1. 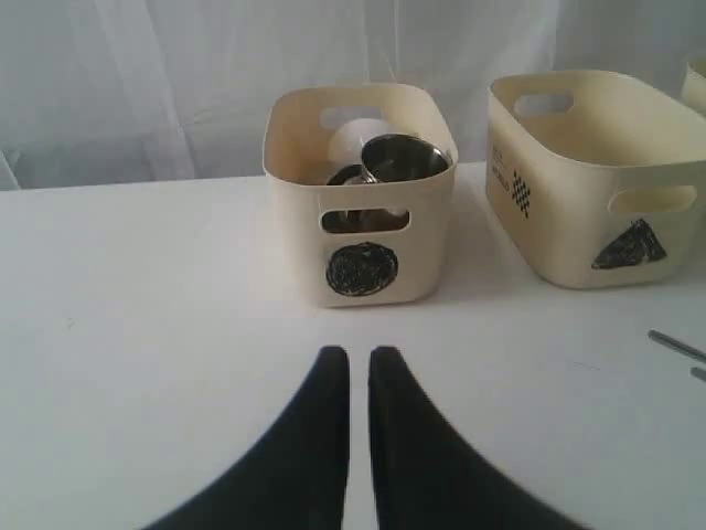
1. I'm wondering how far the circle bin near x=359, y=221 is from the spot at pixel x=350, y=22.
approximately 370 mm
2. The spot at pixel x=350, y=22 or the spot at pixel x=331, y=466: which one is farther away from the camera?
the spot at pixel x=350, y=22
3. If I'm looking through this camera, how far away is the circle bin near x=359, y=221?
approximately 482 mm
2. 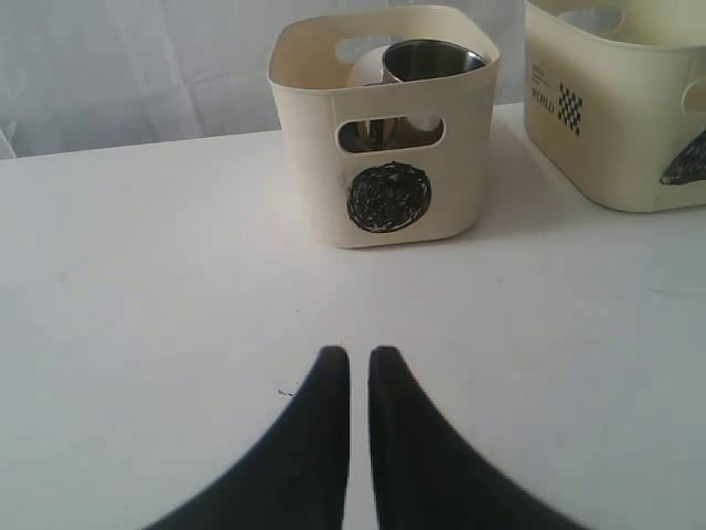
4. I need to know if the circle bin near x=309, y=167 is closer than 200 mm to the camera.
no
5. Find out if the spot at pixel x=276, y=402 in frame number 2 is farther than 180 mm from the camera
yes
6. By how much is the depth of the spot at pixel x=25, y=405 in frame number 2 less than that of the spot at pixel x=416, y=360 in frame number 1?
108 mm
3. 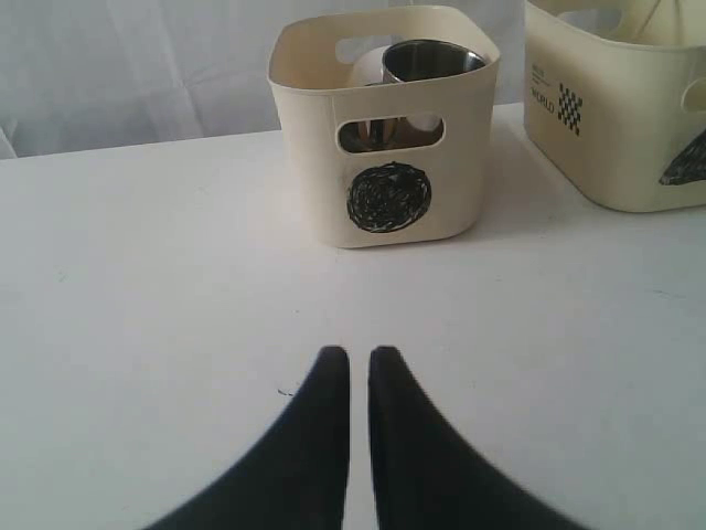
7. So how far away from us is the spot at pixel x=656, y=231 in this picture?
approximately 455 mm
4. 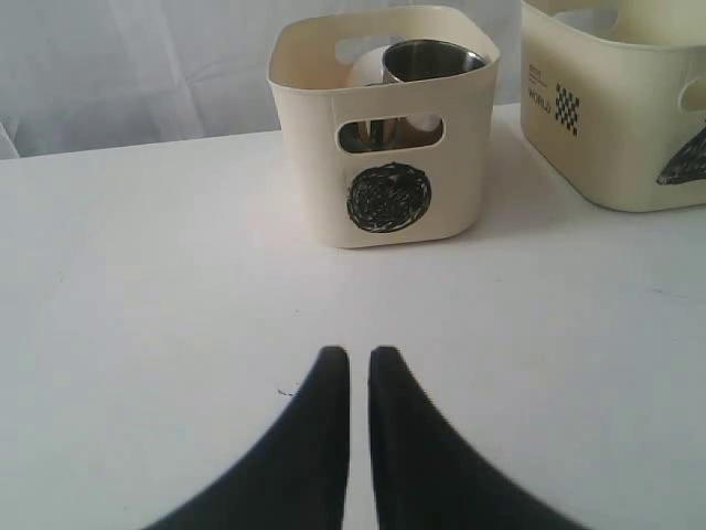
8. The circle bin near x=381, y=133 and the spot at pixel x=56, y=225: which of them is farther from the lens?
the spot at pixel x=56, y=225
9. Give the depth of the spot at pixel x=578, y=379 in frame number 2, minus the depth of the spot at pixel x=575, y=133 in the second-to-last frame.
-140 mm
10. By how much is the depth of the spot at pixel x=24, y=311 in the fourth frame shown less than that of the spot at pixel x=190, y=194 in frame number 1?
290 mm
